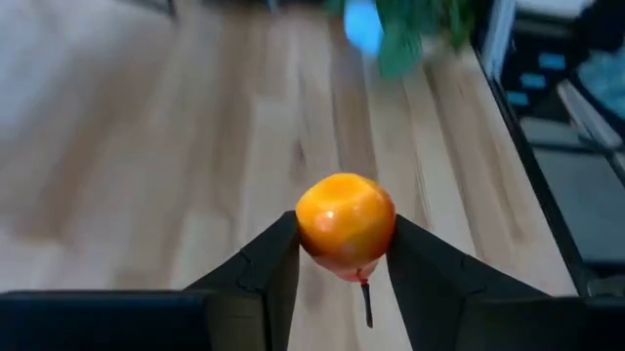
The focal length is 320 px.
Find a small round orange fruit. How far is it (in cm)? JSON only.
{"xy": [346, 223], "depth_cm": 8.8}
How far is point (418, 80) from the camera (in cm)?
42.5
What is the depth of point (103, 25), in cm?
37.6
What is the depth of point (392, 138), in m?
0.36
